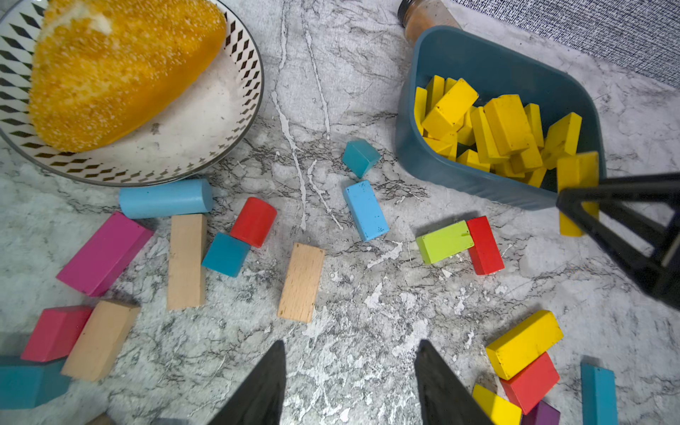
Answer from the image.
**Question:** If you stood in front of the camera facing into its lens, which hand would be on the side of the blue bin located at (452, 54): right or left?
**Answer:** left

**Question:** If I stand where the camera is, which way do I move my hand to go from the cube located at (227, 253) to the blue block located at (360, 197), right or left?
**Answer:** right

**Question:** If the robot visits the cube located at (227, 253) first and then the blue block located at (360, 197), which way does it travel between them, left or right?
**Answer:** right

